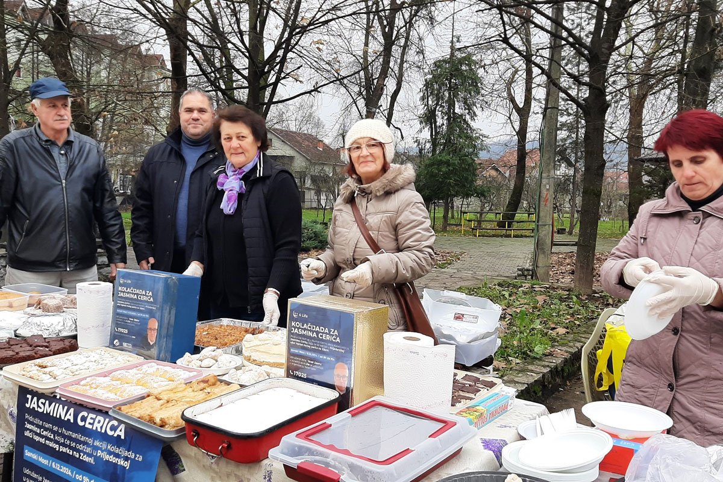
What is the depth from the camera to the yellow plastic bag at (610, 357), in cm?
247.9
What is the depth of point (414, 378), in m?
1.528
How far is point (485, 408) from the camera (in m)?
1.699
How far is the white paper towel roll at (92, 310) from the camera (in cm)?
232.8
